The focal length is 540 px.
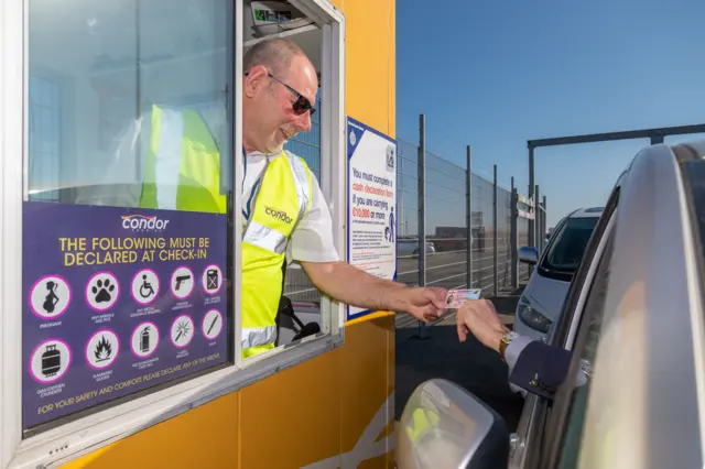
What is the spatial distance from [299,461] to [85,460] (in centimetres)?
118

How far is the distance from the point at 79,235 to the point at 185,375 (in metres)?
0.64

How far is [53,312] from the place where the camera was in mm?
1314

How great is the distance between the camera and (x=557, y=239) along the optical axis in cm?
610

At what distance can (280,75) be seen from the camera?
7.55ft

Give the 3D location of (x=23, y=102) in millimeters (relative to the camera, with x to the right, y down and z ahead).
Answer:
(-749, -300, 1224)

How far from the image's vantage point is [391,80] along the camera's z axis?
11.5 ft

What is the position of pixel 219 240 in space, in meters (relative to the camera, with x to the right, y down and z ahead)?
(-0.47, 0.02, 1.90)

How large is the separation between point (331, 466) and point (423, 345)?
5287mm

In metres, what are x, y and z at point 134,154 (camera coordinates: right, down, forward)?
(-0.66, -0.24, 1.62)

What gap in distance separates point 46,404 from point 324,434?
153 cm

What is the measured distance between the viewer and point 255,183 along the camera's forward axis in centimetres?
232

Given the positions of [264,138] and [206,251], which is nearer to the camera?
[206,251]

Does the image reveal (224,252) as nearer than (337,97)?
Yes

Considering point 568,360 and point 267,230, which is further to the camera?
point 267,230

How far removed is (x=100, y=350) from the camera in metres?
1.46

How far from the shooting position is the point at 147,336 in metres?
1.61

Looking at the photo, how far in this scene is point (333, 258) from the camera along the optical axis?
2664 millimetres

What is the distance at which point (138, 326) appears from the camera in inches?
61.9

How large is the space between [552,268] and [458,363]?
1975 millimetres

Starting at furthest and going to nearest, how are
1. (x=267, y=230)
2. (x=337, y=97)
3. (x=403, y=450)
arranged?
(x=337, y=97) → (x=267, y=230) → (x=403, y=450)

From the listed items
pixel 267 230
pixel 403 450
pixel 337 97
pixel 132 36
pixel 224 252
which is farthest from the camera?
pixel 337 97

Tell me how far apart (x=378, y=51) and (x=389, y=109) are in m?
0.39
